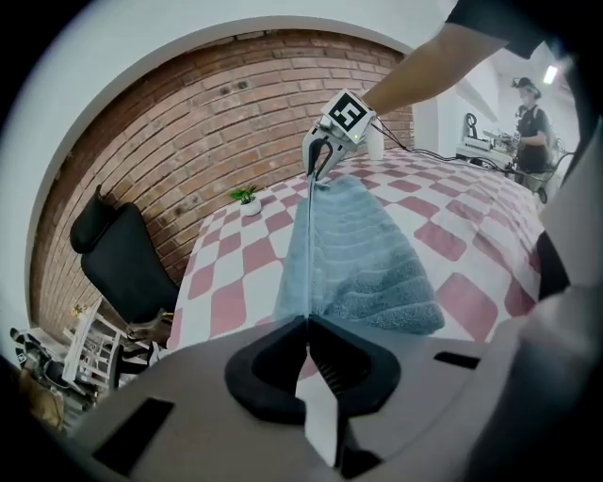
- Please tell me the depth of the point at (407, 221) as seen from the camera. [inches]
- Roughly 9.0in from the viewpoint.
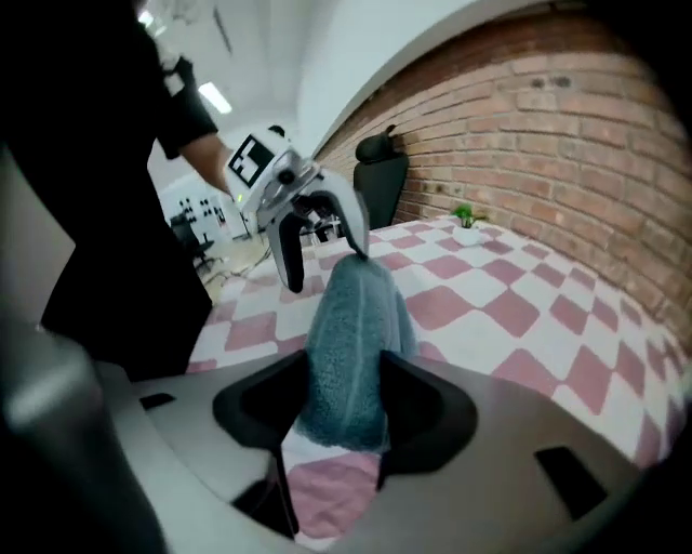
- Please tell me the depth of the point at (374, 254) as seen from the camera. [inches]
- Roughly 13.9in from the viewpoint.
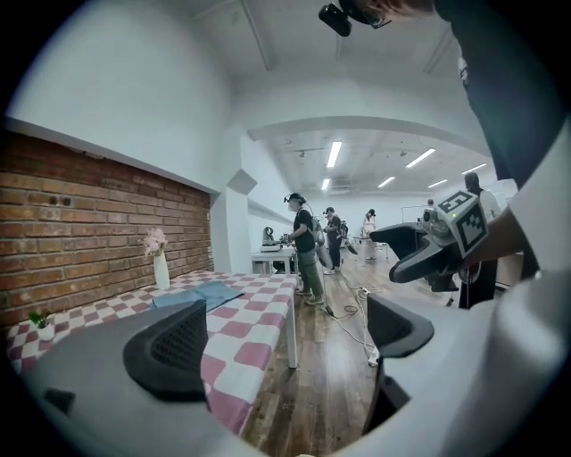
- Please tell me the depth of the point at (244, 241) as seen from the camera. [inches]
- Roughly 55.1in from the viewpoint.
